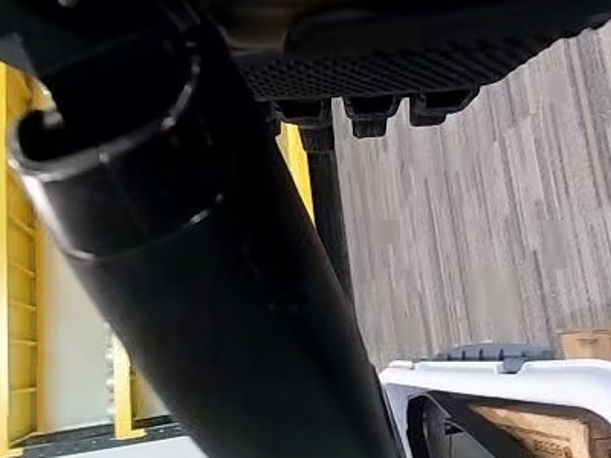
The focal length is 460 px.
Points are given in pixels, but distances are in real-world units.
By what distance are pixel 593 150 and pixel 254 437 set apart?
34.59 inches

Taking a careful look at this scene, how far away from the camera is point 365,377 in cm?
7.9

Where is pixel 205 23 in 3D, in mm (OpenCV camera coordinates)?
(-12, -24, 57)

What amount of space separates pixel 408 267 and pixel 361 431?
139.4 centimetres

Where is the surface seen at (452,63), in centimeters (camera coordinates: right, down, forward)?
(2.3, -2.6, 7.3)

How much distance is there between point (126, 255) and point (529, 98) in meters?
1.015

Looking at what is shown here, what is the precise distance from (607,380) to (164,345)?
0.263m

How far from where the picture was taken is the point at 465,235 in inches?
44.95

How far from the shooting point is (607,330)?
548 millimetres

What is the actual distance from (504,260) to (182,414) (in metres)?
1.038

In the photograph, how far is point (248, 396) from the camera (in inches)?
2.69

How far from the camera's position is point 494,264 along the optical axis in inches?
40.89

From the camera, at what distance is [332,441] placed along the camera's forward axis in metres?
0.076

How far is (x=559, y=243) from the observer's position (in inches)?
33.61

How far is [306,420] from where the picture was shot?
2.86 inches

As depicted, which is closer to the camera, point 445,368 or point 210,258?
point 210,258

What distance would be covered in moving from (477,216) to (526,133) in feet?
0.748

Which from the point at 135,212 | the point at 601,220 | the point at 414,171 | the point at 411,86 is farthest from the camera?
the point at 414,171

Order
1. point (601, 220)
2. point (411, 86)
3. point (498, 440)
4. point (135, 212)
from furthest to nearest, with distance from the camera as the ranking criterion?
1. point (601, 220)
2. point (498, 440)
3. point (411, 86)
4. point (135, 212)

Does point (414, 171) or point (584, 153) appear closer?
point (584, 153)

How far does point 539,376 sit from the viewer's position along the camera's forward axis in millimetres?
280

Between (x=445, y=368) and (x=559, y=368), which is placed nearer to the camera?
(x=559, y=368)

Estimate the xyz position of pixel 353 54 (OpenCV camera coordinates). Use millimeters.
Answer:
(7, -25, 67)
